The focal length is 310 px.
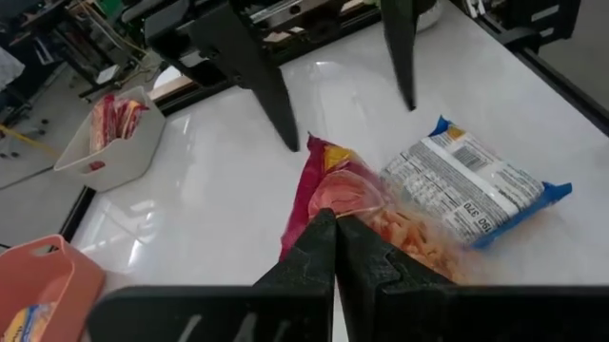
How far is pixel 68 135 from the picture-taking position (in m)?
3.33

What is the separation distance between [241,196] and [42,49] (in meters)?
4.78

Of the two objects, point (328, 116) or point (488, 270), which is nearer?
point (488, 270)

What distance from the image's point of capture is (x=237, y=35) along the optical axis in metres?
0.15

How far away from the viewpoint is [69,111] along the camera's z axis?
382.5cm

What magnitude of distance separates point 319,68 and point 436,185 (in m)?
0.34

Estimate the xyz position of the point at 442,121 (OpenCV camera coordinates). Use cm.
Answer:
(14.3, -5.6, 32.5)

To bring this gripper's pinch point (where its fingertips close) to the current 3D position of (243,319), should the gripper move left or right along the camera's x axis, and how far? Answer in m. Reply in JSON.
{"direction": "left", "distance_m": 0.018}

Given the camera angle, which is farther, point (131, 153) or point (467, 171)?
point (131, 153)

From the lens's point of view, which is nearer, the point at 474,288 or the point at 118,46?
the point at 474,288

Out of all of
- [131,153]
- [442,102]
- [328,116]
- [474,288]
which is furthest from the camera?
[131,153]

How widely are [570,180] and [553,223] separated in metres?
0.05

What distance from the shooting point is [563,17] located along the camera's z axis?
1.839ft

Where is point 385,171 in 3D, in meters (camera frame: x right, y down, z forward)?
(0.078, -0.002, 0.307)

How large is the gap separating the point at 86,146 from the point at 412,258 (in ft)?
2.24

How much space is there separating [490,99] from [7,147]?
5450 millimetres

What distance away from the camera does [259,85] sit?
154mm

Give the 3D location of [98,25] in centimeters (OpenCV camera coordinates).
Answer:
(-248.5, -177.6, 363.3)

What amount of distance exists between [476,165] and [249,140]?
326mm

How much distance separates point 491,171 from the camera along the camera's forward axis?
0.25m

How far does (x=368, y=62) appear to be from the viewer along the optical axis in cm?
48.7

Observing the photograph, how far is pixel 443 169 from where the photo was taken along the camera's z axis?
27.2cm

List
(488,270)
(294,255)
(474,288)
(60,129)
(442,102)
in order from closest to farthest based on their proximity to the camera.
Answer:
(474,288) < (294,255) < (488,270) < (442,102) < (60,129)

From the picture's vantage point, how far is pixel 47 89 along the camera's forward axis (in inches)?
193.55

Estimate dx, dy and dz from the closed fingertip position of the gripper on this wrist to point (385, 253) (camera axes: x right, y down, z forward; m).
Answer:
(0.008, 0.000, -0.037)

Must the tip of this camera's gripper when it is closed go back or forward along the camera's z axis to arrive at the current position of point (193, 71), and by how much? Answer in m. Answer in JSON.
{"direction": "forward", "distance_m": 0.089}

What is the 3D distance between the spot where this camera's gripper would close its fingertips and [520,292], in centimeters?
7.6
